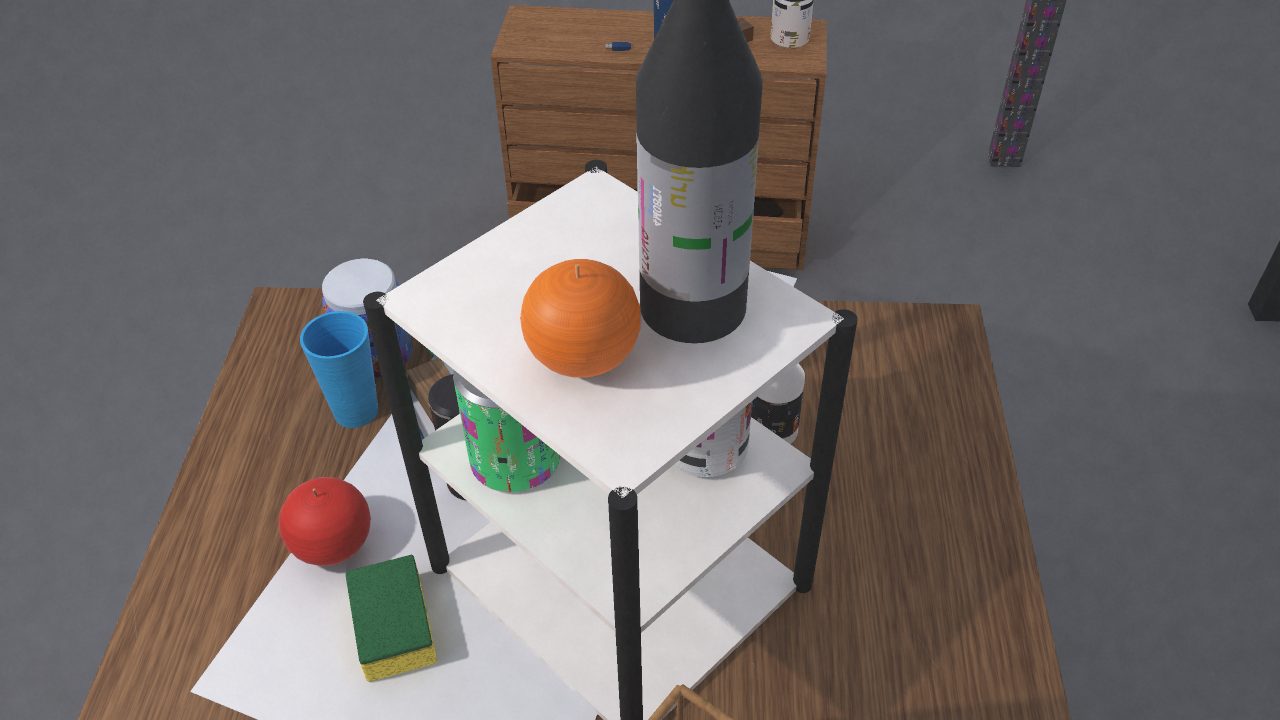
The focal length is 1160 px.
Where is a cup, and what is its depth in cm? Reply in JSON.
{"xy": [345, 370], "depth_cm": 113.3}
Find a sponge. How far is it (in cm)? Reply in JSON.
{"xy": [390, 618], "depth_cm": 100.4}
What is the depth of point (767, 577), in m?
1.060
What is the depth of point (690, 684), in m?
0.988
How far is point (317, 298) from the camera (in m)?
1.341
